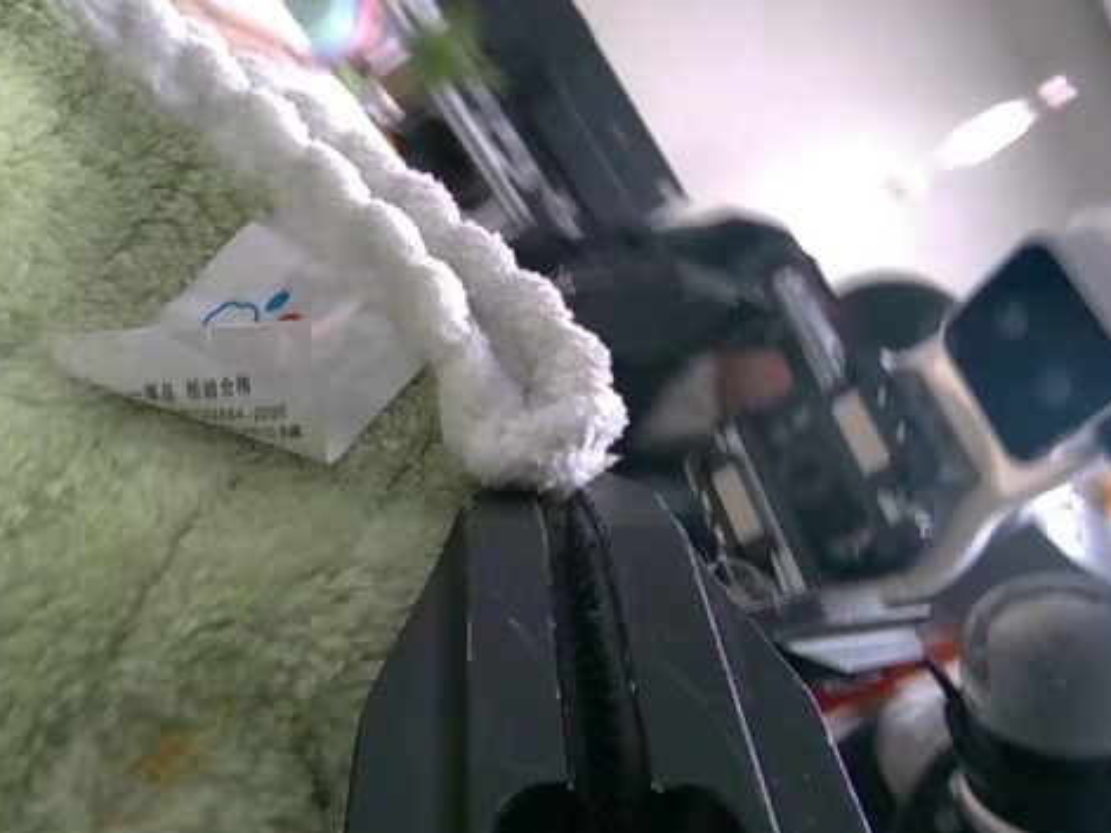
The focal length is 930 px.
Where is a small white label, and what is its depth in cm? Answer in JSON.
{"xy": [239, 371], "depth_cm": 10.6}
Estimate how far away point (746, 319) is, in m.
0.213
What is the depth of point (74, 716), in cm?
8.4
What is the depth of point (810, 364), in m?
0.211
